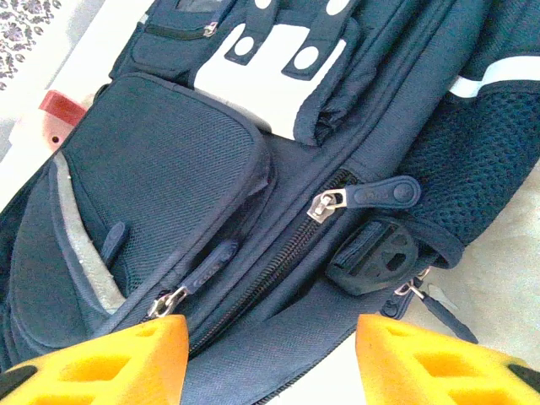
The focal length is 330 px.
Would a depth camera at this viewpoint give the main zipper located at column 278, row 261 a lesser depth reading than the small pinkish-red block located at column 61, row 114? yes
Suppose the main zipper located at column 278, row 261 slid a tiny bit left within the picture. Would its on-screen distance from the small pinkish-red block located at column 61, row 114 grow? no
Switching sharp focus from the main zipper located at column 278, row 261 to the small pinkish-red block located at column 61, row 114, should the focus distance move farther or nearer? farther
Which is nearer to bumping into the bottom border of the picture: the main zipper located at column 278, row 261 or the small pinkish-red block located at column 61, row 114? the main zipper
